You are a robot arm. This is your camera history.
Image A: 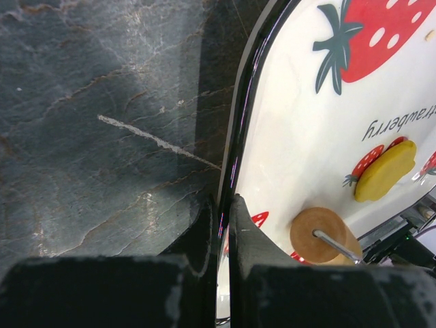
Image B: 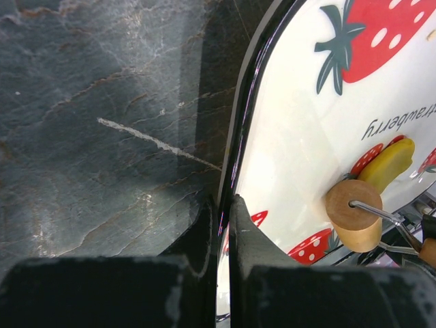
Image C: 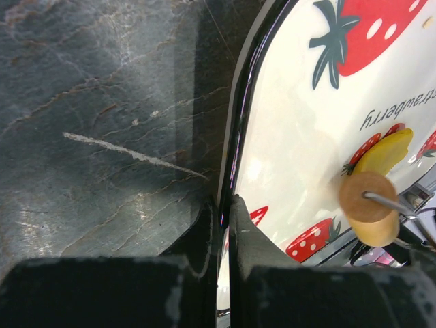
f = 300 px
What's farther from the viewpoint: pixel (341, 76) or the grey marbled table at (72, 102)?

Pixel (341, 76).

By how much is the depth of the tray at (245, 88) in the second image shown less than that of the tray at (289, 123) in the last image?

38 mm.

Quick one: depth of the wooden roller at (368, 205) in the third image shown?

~221 mm.

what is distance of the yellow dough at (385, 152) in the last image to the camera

~244 mm.

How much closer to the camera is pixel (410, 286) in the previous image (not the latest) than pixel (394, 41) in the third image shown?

122 mm.

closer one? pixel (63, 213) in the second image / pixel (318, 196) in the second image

Pixel (63, 213) in the second image.

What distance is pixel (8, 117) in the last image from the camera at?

~75 mm.

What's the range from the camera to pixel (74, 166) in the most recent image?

~95 mm.

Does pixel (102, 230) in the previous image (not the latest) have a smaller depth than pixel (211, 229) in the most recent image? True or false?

False.

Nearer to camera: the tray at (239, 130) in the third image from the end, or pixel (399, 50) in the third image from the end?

The tray at (239, 130) in the third image from the end.

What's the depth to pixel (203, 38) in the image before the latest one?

~95 mm.

